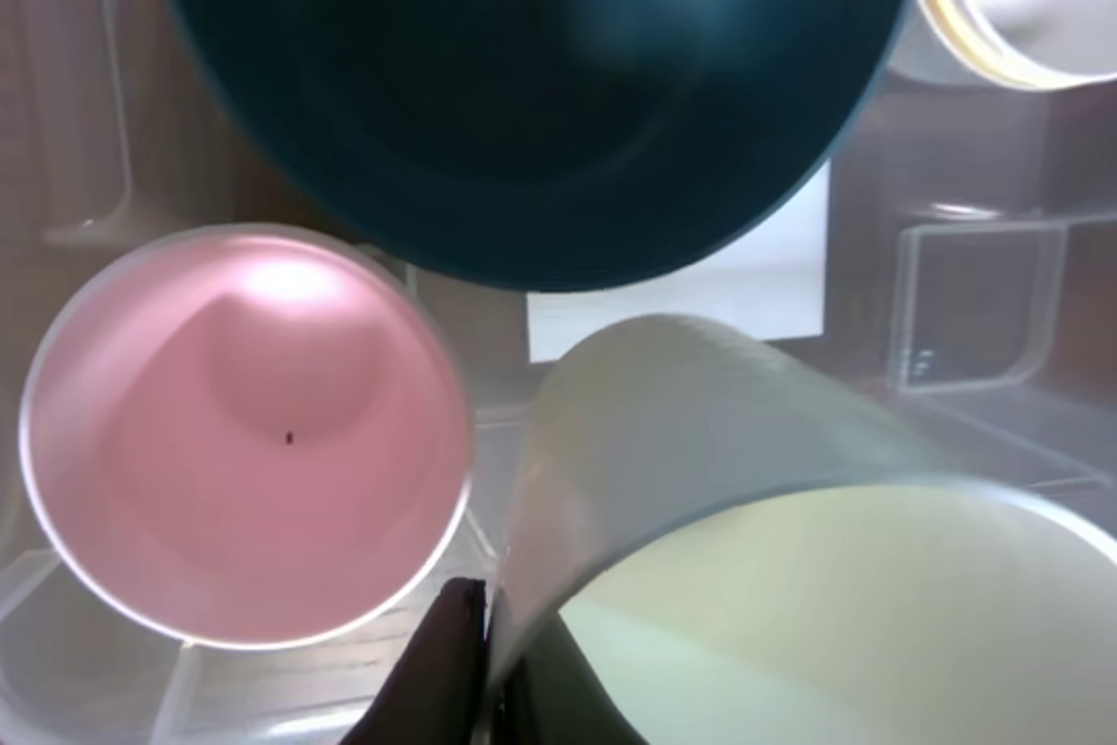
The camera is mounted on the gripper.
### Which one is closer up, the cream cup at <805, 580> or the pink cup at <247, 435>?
The cream cup.

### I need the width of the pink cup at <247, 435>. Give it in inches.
About 3.0 inches.

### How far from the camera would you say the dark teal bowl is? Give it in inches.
About 8.4 inches.

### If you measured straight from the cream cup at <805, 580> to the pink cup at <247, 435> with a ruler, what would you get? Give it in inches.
About 5.8 inches.

